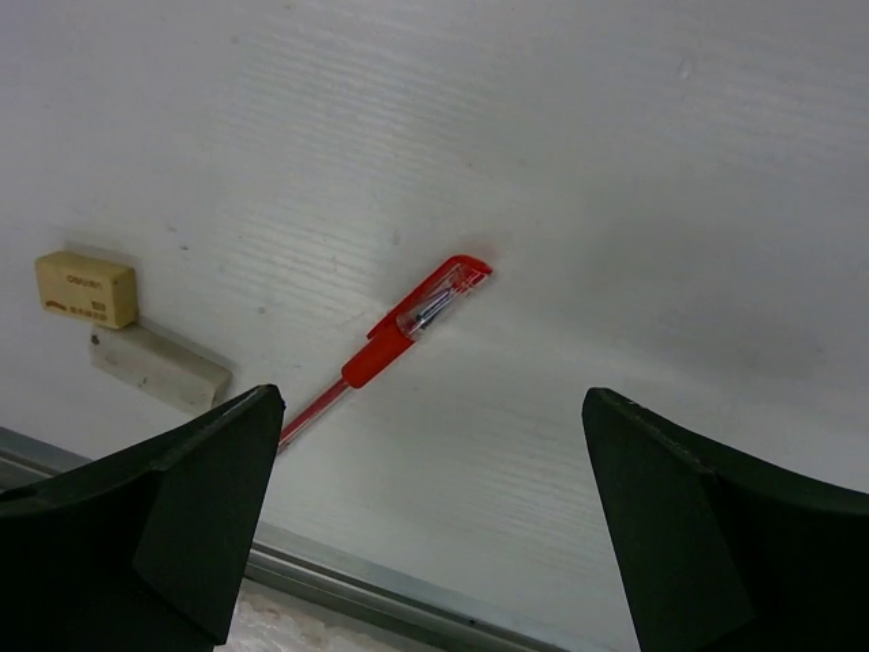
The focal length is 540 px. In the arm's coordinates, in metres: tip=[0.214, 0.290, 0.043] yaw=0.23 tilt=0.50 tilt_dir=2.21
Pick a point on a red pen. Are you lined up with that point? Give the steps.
Red pen: pixel (459, 275)
Spot straight below the gripper: (455, 340)
Error right in the picture ≈ 0.003 m
Error up in the picture ≈ 0.025 m
Picture right, in the arm's axes = (cos(yaw), sin(yaw)) = (cos(0.23), sin(0.23)) = (0.974, 0.228)
Picture up, in the arm's axes = (-sin(yaw), cos(yaw)) = (-0.228, 0.974)
Move = error right * picture right + error up * picture up = 0.003 * (0.974, 0.228) + 0.025 * (-0.228, 0.974) = (-0.003, 0.025) m
Target = tip + move = (0.214, 0.290) + (-0.003, 0.025) = (0.211, 0.315) m
Length of the move = sqrt((-0.003)^2 + 0.025^2) = 0.025 m
Lined up (within 0.02 m)? 0.025 >= 0.02, so no
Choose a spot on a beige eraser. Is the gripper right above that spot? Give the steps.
Beige eraser: pixel (88, 288)
Spot straight below the gripper: (455, 340)
Error right in the picture ≈ -0.135 m
Error up in the picture ≈ 0.014 m
Picture right, in the arm's axes = (cos(yaw), sin(yaw)) = (cos(0.23), sin(0.23)) = (0.974, 0.228)
Picture up, in the arm's axes = (-sin(yaw), cos(yaw)) = (-0.228, 0.974)
Move = error right * picture right + error up * picture up = -0.135 * (0.974, 0.228) + 0.014 * (-0.228, 0.974) = (-0.135, -0.017) m
Target = tip + move = (0.214, 0.290) + (-0.135, -0.017) = (0.079, 0.273) m
Length of the move = sqrt((-0.135)^2 + (-0.017)^2) = 0.136 m
Lined up (within 0.02 m)? 0.136 >= 0.02, so no
